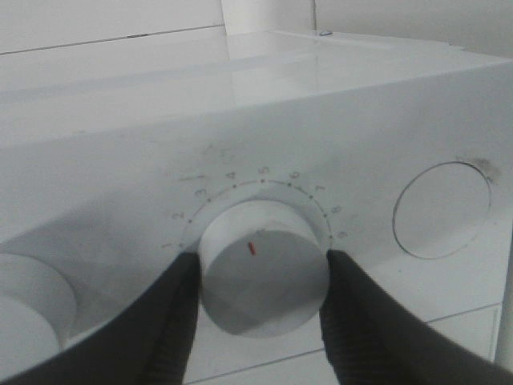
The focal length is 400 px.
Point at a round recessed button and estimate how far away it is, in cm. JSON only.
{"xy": [442, 210], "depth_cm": 13.3}
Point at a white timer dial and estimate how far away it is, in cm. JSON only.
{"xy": [261, 269], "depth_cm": 10.6}
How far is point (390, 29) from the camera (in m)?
0.23
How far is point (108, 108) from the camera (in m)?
0.13
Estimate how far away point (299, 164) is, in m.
0.12
